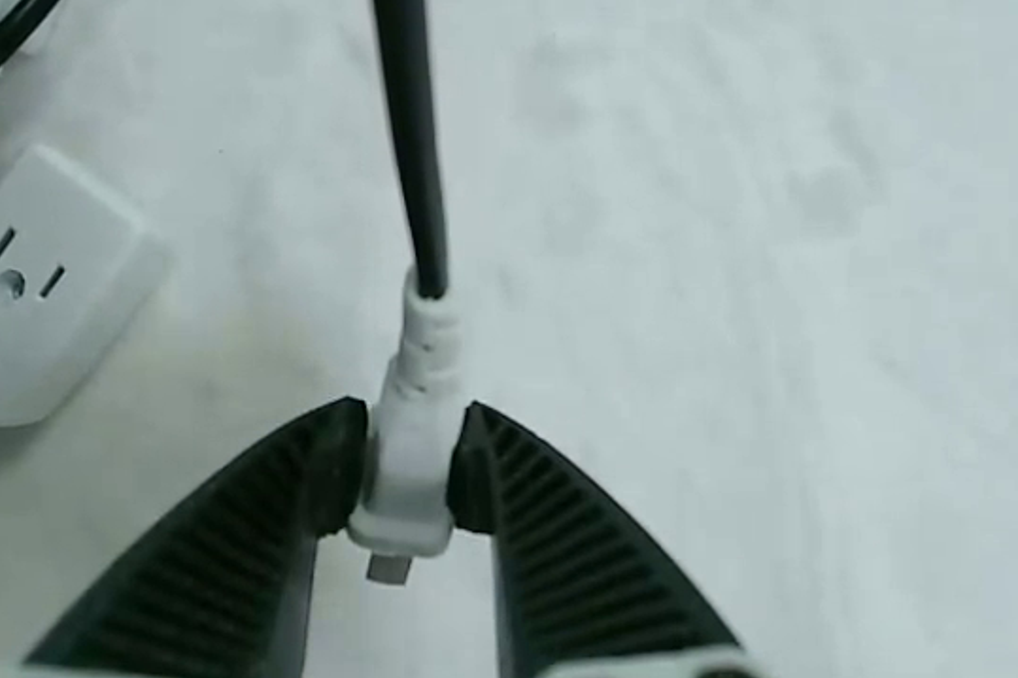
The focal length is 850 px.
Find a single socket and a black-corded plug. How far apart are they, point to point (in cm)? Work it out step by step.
Single socket: pixel (21, 289), depth ≈ 16.0 cm
Black-corded plug: pixel (412, 433), depth ≈ 12.6 cm
Difference in the image plane ≈ 7.8 cm
Depth difference = 16.0 - 12.6 = 3.4 cm
Distance = √(difference in the image plane² + depth difference²) = √(7.8² + 3.4²) = 8.5 cm
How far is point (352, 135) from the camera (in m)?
0.181
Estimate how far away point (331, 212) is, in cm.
17.9
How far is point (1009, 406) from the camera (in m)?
0.168
